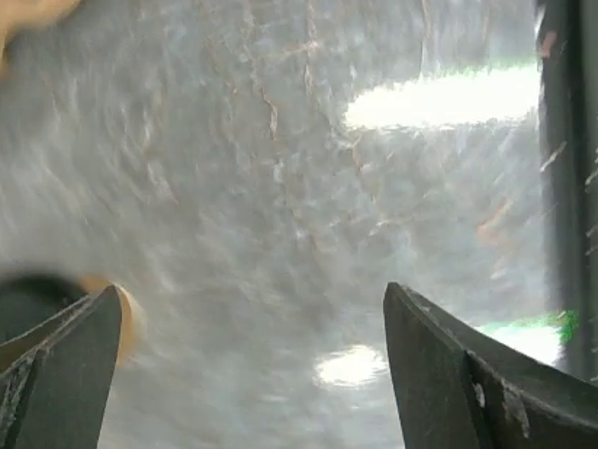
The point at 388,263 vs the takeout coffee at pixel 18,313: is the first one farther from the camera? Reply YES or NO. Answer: YES
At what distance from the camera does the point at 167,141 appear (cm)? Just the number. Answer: 37.7
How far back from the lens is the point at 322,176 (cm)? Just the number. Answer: 37.1
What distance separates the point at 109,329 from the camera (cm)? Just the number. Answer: 13.7
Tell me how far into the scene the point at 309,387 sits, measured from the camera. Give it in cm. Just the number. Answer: 37.5
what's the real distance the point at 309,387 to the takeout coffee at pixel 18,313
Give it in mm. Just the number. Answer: 189
